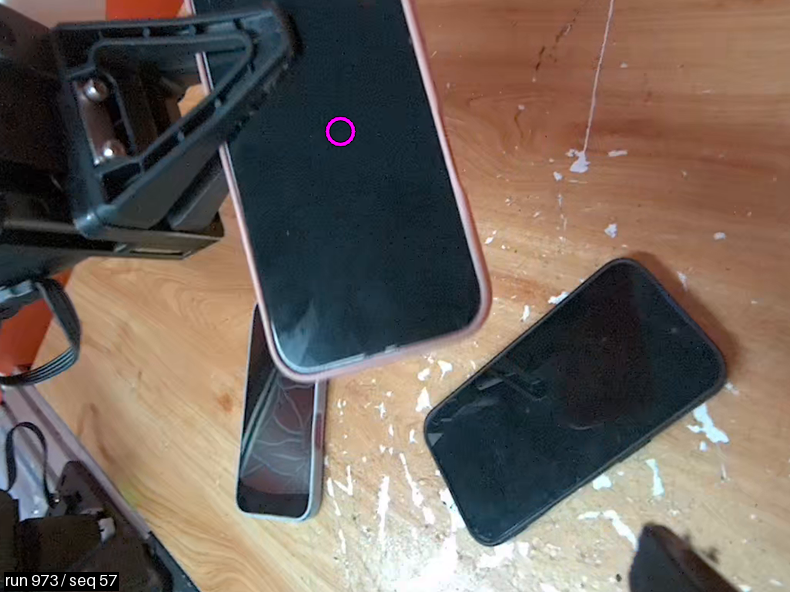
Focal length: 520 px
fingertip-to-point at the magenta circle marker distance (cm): 11.4
